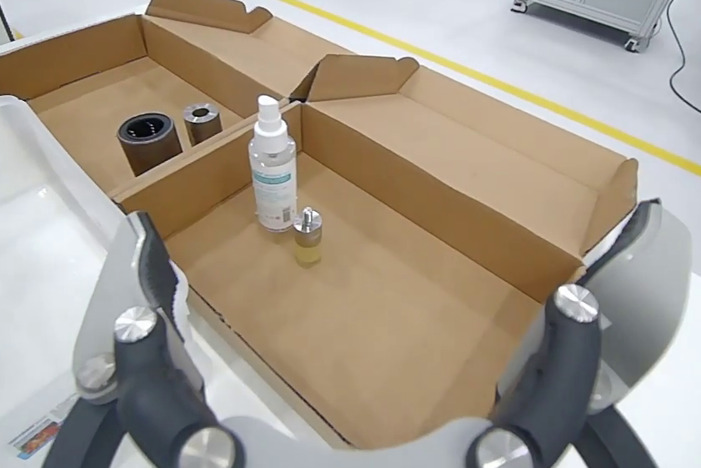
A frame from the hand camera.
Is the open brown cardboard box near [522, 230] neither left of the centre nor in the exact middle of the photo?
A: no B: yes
B: yes
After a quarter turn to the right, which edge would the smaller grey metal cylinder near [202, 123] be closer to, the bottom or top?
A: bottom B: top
B: top
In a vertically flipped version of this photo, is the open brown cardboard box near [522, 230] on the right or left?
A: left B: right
B: right
